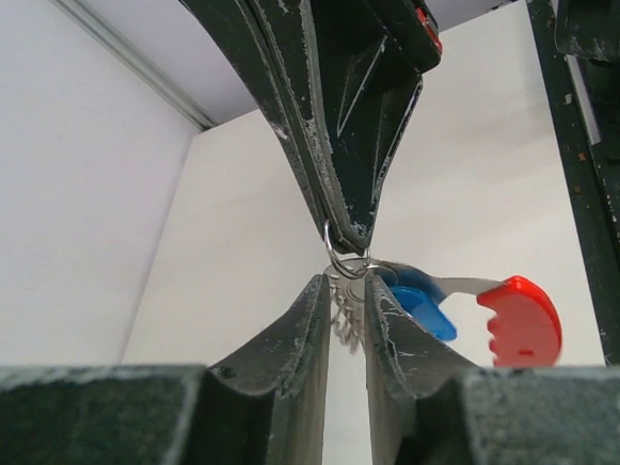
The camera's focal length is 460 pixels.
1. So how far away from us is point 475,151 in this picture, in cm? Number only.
58
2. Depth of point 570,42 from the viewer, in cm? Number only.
42
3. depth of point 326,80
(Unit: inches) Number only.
6
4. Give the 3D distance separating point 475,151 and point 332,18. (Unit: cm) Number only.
46
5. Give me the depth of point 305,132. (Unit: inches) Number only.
6
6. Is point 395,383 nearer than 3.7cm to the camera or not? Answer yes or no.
no
